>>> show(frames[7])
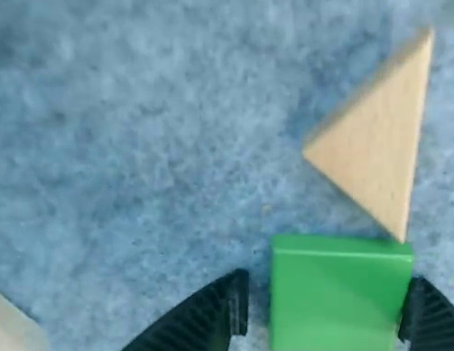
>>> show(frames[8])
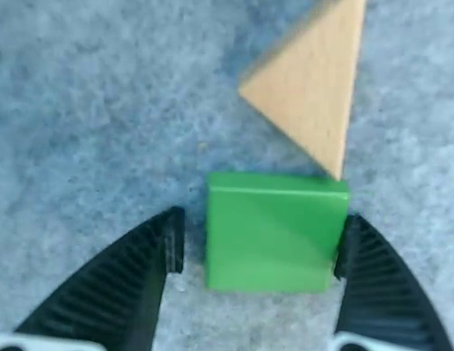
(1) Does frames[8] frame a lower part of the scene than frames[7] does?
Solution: yes
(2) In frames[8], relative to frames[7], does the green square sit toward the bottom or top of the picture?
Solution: top
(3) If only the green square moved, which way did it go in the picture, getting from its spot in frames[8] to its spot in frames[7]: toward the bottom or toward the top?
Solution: toward the bottom
